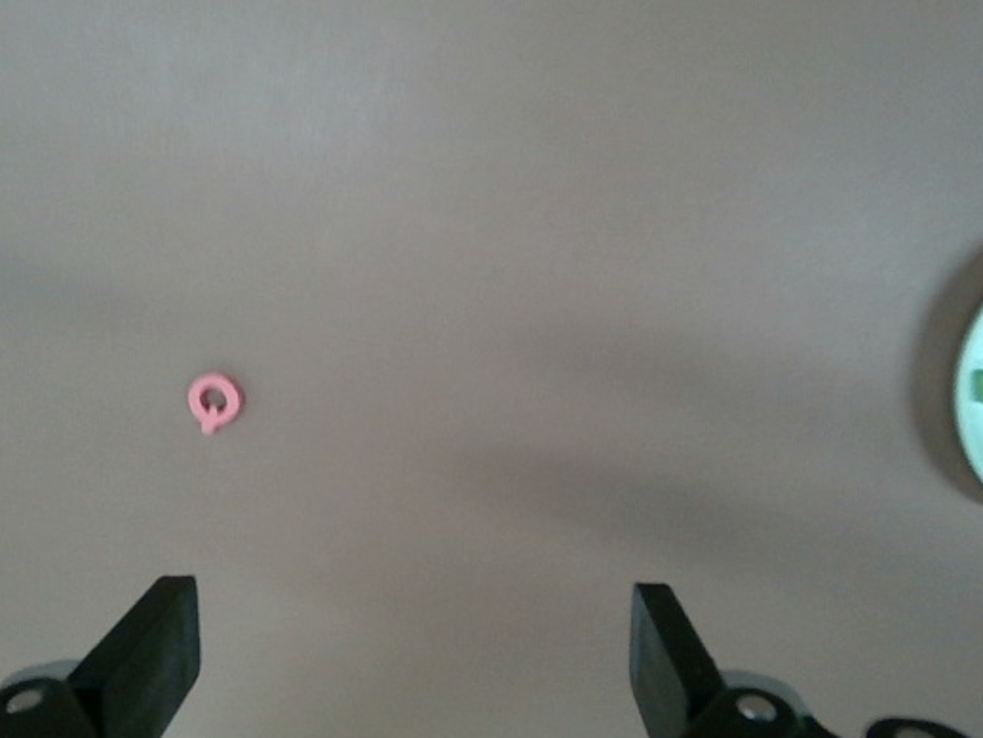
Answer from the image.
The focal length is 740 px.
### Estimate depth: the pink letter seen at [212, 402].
475 mm

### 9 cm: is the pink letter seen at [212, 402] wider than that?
no

